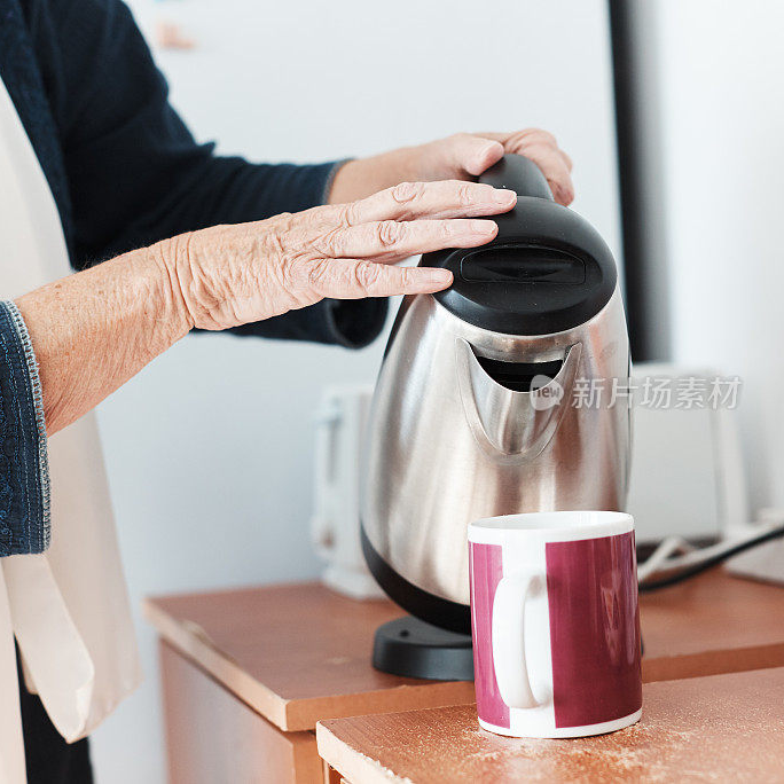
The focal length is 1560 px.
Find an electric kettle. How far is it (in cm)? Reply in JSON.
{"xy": [494, 412], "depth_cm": 73.6}
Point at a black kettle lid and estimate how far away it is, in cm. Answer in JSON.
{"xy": [528, 263], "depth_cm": 73.6}
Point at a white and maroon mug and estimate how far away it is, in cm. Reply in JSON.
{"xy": [556, 624], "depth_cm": 68.0}
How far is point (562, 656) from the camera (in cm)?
68.1
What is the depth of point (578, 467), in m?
0.755
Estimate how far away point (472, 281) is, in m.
0.734
